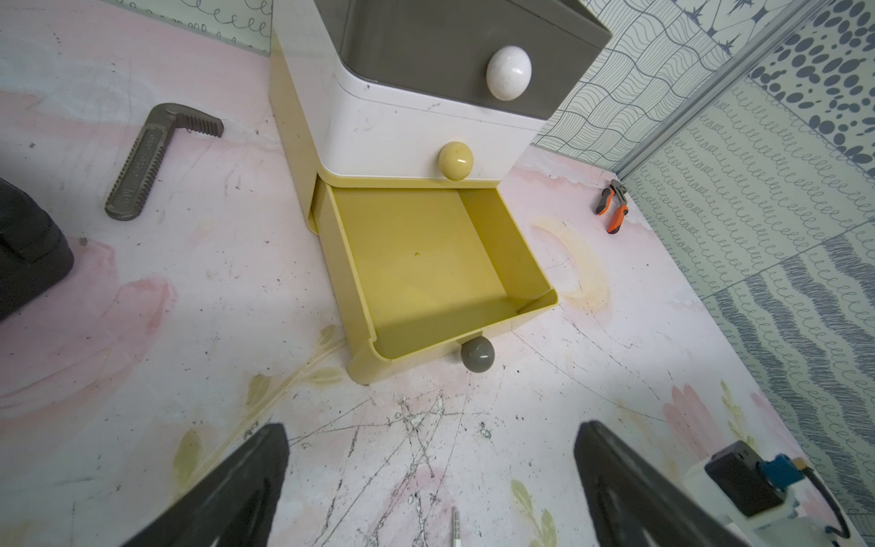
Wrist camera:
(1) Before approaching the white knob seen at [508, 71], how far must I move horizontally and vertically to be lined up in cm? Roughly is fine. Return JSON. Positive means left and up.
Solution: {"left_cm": -5, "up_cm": 10}
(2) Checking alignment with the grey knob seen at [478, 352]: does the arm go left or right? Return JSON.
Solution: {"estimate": "right"}
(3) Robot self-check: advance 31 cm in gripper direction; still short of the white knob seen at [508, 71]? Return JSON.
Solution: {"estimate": false}
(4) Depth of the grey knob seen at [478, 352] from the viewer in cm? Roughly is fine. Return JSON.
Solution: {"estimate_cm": 25}
